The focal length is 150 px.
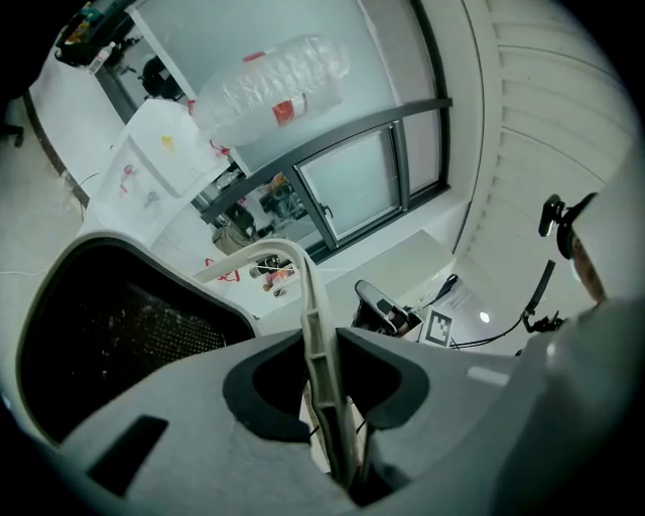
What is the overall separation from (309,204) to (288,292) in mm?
789

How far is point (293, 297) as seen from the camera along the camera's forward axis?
1368 millimetres

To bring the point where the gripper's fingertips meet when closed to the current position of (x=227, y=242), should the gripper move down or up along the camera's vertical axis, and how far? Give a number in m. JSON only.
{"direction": "up", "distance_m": 0.128}

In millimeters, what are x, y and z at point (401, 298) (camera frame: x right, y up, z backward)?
(594, -344, -1063)

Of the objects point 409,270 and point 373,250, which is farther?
point 373,250

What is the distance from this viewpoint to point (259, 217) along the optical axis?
1243 millimetres

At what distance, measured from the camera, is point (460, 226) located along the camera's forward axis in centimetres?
162.0

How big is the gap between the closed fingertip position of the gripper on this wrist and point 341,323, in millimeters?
1089

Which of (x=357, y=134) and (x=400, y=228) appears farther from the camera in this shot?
(x=400, y=228)

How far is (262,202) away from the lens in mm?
1152

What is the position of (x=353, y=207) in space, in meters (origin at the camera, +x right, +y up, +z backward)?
(0.263, 0.423, -1.317)

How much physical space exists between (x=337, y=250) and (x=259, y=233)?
76.6cm

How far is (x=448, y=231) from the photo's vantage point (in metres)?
1.574

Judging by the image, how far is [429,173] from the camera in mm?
1344

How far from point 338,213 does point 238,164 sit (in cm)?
86.2

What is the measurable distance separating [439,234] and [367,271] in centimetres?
109.4

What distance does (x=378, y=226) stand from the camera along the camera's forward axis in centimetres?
146.1

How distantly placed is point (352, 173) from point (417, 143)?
73.4 centimetres

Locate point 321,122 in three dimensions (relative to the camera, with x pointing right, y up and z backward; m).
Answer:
(-0.013, 0.836, -0.783)

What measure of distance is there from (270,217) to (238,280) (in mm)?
666

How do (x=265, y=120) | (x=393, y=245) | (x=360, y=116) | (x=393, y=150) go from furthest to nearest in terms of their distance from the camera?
(x=393, y=245)
(x=393, y=150)
(x=360, y=116)
(x=265, y=120)

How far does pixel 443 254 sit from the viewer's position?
105.8 centimetres

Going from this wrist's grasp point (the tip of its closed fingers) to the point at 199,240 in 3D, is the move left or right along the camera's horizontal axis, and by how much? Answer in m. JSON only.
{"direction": "left", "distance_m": 0.768}

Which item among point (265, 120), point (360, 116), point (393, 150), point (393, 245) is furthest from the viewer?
point (393, 245)

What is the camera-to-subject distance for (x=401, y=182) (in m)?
1.203

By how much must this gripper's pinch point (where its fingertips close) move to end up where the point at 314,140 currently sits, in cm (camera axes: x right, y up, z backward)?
(-6.3, 74.5, -68.7)

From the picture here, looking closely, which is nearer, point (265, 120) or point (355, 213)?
point (265, 120)
